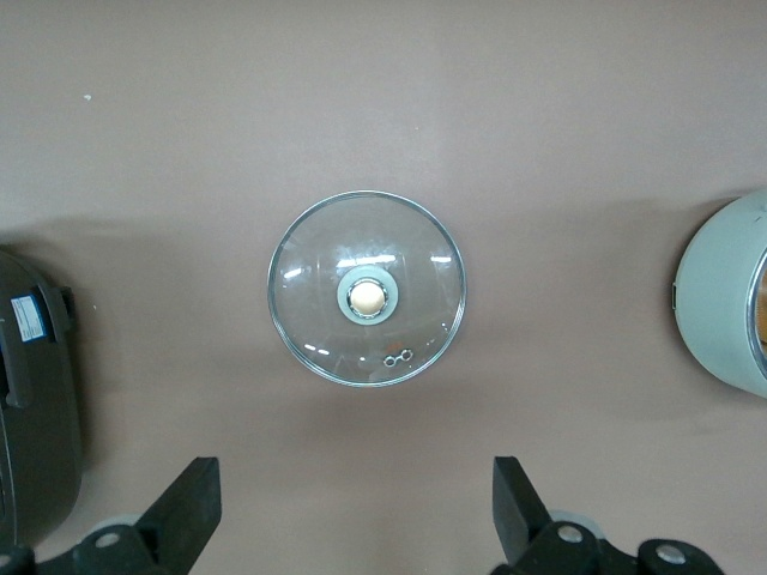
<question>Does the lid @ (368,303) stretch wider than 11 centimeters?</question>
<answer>yes</answer>
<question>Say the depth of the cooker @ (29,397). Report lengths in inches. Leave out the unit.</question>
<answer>17.4</answer>
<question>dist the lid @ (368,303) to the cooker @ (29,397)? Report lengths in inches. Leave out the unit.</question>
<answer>13.4</answer>
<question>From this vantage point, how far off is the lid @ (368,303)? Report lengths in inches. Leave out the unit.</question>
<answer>19.8</answer>
